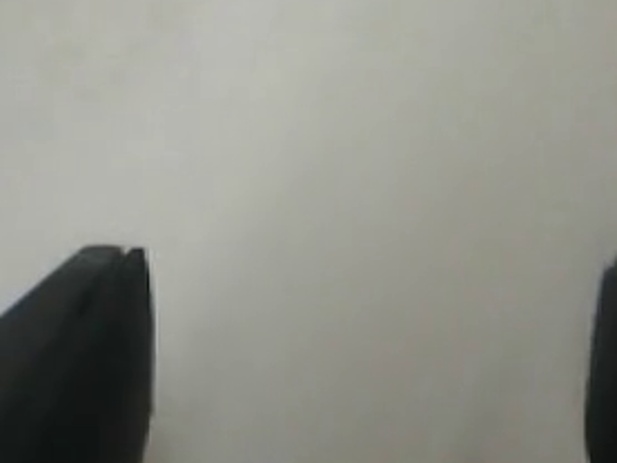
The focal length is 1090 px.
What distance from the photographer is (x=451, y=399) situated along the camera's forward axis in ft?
0.781

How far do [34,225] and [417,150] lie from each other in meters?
0.085

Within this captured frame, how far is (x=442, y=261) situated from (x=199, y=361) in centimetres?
5.7

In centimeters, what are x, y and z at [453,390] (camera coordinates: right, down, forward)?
(3.1, 3.4, 23.8)

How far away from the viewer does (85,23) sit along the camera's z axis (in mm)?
246

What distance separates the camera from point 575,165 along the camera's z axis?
0.844 ft

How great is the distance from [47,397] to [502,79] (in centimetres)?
18.9

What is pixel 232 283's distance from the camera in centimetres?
23.6

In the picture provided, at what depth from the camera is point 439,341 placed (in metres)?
0.241

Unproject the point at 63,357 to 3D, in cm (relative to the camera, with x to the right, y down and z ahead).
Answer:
(-2.0, 1.0, 9.3)

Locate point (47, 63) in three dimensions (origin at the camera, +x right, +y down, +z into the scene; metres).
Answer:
(-0.057, -0.037, 0.242)

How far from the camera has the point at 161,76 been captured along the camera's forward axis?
24.5cm

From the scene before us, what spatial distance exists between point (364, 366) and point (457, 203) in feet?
0.141

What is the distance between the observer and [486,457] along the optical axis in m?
0.236

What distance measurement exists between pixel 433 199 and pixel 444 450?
5.4 cm

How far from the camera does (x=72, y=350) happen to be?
0.095 metres

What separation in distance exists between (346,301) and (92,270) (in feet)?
0.440

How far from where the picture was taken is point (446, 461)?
0.769ft
